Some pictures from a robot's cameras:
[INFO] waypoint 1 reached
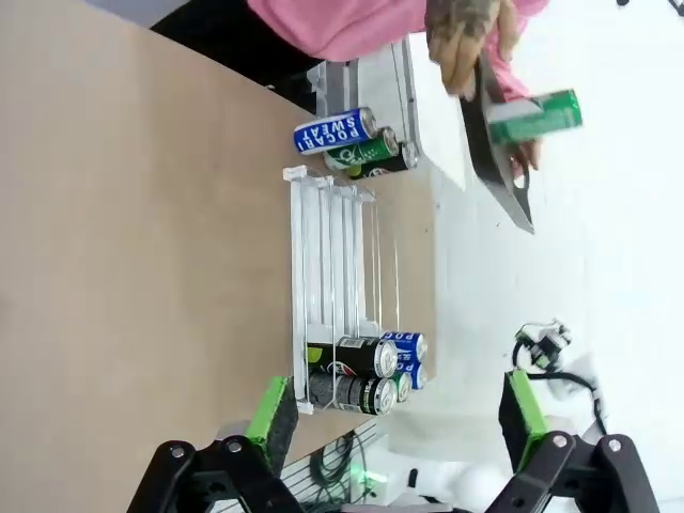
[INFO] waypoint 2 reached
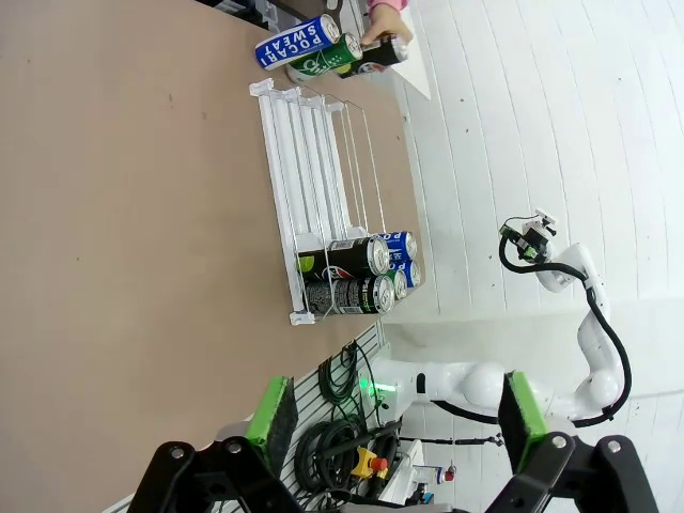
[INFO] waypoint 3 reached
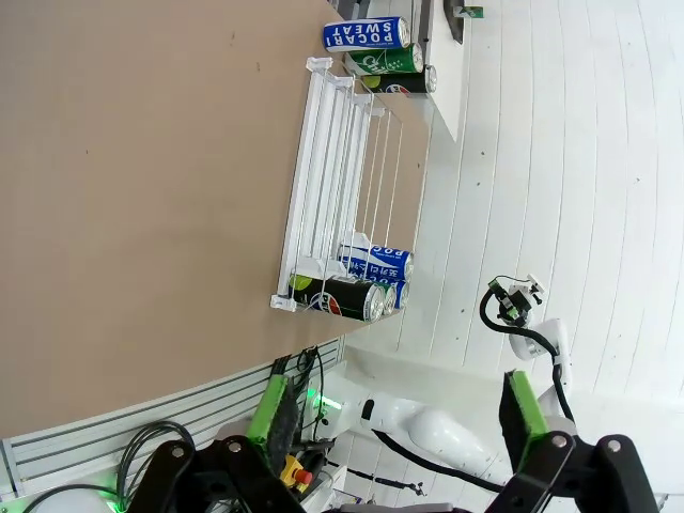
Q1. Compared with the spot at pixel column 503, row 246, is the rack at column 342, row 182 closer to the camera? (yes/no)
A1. yes

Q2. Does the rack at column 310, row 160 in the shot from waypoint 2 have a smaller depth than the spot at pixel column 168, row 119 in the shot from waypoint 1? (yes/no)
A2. no

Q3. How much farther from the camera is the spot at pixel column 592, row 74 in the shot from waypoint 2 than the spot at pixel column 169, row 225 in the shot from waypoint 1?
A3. 110 cm

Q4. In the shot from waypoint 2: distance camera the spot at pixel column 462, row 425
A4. 223 cm

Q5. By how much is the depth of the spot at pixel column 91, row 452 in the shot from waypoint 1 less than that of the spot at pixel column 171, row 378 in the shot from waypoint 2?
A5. 9 cm

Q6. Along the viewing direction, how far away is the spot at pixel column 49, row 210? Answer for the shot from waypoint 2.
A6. 28 cm

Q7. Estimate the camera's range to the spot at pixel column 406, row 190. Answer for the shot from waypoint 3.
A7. 104 cm

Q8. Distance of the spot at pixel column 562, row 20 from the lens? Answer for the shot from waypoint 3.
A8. 170 cm

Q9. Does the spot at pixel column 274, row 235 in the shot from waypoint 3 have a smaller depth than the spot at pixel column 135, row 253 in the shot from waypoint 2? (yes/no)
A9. no

